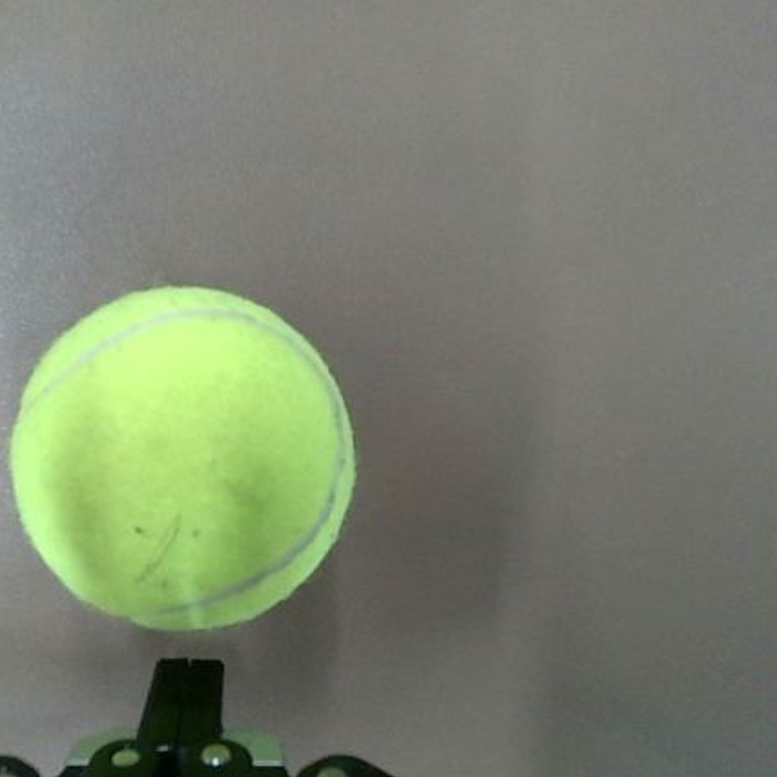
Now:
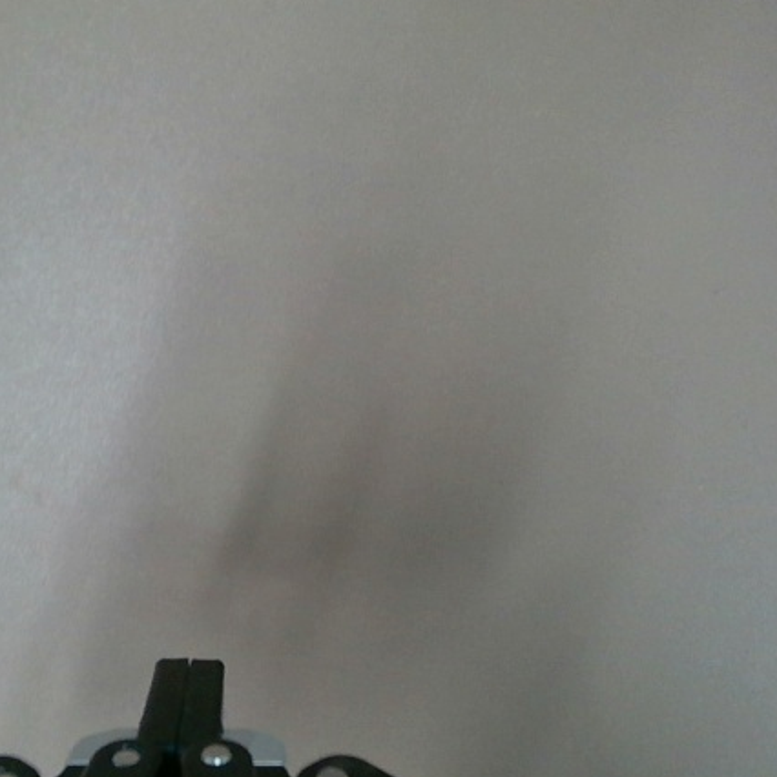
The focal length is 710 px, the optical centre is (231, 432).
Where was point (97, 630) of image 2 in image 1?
out of view
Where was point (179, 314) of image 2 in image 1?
out of view
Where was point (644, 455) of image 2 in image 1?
out of view
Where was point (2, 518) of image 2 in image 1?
out of view
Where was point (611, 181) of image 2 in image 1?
out of view
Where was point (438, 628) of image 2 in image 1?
out of view
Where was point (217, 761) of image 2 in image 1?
on the gripper
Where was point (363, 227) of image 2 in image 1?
out of view
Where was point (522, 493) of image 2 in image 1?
out of view
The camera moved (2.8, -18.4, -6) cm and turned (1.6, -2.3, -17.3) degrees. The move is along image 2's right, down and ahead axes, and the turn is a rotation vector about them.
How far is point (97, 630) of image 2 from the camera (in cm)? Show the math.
In image 1: out of view, so can't triangulate
Estimated depth ≈ 21.9 cm
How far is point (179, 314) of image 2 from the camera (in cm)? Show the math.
In image 1: out of view, so can't triangulate
Estimated depth ≈ 21.4 cm
